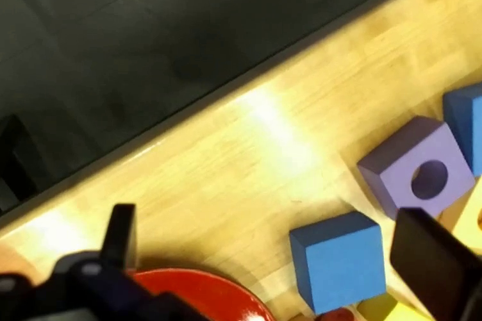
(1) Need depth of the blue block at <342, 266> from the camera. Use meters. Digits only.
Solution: 0.440
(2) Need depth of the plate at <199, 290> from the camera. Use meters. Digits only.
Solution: 0.445
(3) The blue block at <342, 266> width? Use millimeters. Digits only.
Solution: 84
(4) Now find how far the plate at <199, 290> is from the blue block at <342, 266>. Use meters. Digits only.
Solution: 0.136
